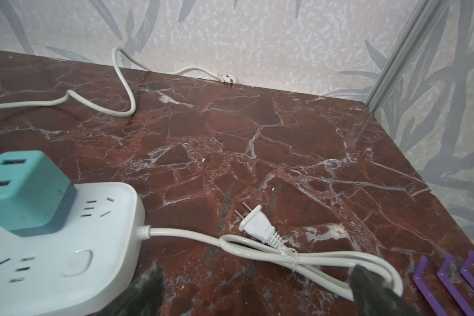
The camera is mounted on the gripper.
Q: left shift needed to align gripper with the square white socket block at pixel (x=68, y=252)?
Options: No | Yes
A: Yes
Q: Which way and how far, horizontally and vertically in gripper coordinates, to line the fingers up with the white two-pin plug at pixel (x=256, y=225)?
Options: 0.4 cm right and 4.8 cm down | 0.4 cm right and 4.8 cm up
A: 0.4 cm right and 4.8 cm down
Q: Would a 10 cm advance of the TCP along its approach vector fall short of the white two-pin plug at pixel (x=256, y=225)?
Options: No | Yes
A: No
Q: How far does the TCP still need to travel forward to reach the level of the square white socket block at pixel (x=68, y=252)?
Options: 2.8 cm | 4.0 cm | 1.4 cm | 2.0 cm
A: 4.0 cm
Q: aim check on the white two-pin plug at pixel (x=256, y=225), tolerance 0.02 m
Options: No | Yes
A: No
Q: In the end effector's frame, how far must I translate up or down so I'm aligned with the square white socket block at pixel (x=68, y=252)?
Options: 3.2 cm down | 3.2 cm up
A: 3.2 cm down
